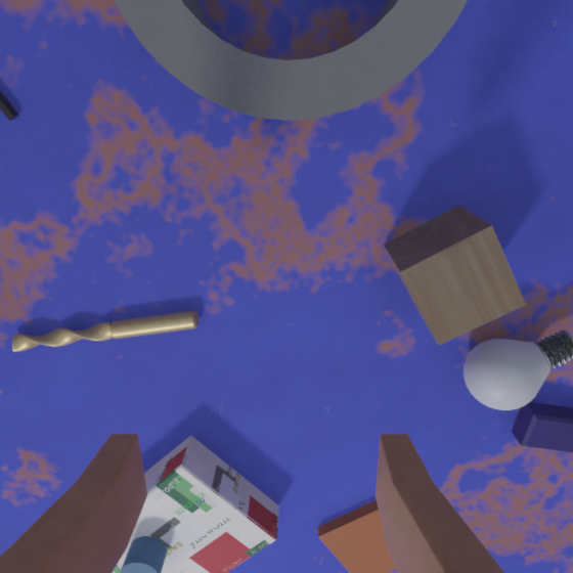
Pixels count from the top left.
[request] How far off is the tile at (358,540) from the hand's fingertips?
A) 6.6 in
B) 3.0 in
C) 1.4 in
D) 0.6 in
[reply] A
[request] Is the cap less than 10 in from where the fingers end?
A) No
B) Yes
[reply] B
[request] Robot self-check: advance 2 in in gripper direction; still short of the block at (544,427)?
A) No
B) Yes
[reply] B
[request] Would lining up on the block at (544,427) mean heading right?
A) No
B) Yes
[reply] B
